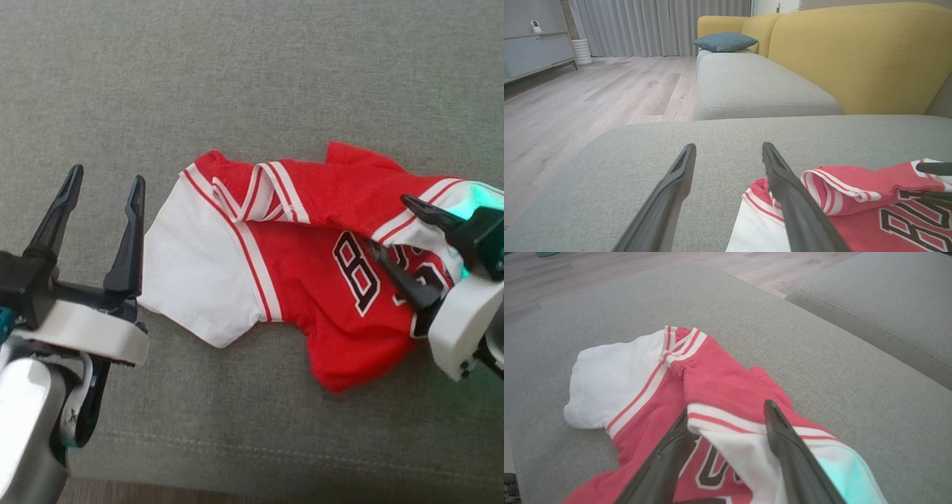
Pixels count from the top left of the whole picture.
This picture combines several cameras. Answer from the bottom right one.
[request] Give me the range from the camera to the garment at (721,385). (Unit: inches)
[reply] 5
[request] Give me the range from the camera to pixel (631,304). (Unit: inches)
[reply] 12
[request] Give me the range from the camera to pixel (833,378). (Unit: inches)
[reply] 8
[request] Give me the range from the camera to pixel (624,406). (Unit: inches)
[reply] 7
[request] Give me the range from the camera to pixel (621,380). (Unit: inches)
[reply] 8
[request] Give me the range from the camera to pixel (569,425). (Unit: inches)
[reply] 7
